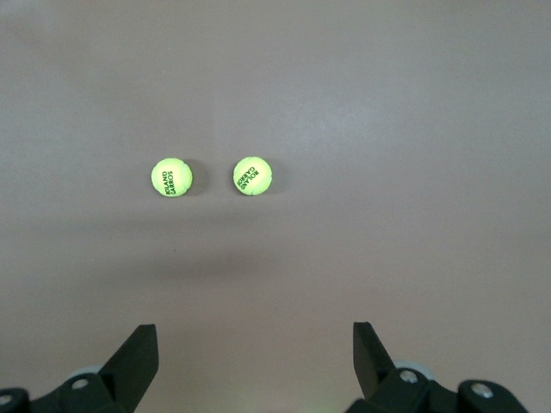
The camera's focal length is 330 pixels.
1. Relative to the TCP, is the tennis ball near 251,171 off to the right? True or false?
False
2. From the fingertips, how far forward (along the gripper axis) is the tennis ball near 251,171?
The remaining forward travel before the fingers are even with the tennis ball near 251,171 is 0.412 metres.
3. wrist cam says up or down from the gripper's centerline for the tennis ball near 251,171?
To face the tennis ball near 251,171 head-on, the arm should shift in its camera frame up.
